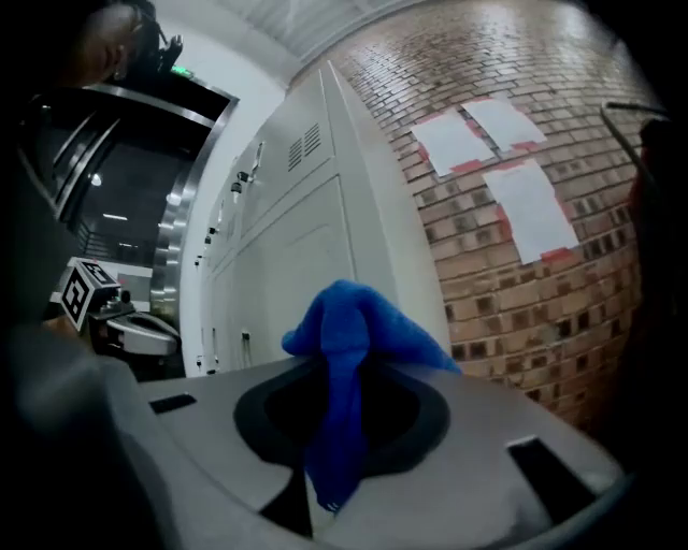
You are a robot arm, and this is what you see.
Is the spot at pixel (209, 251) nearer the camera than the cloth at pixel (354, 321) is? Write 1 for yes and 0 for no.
0

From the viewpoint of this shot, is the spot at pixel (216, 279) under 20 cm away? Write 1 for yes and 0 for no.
0

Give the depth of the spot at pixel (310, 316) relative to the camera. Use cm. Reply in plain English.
The z-distance from the camera to the spot at pixel (310, 316) is 10.0 cm.

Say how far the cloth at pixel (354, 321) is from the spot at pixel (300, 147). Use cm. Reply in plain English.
The real-world distance between the cloth at pixel (354, 321) and the spot at pixel (300, 147) is approximately 25.3 cm.

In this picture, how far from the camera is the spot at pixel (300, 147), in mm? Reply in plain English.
The camera is separated from the spot at pixel (300, 147) by 203 mm.

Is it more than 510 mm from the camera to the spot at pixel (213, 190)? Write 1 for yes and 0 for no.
1

